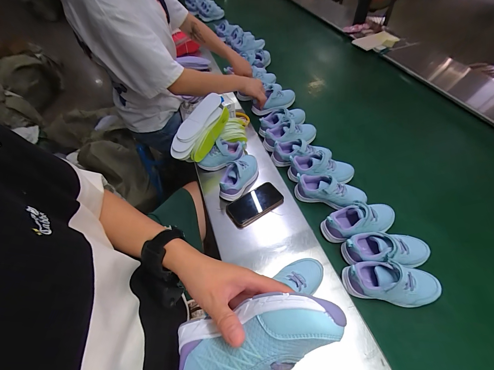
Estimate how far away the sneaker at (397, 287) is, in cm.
48.1
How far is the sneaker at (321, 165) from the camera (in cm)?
67.6
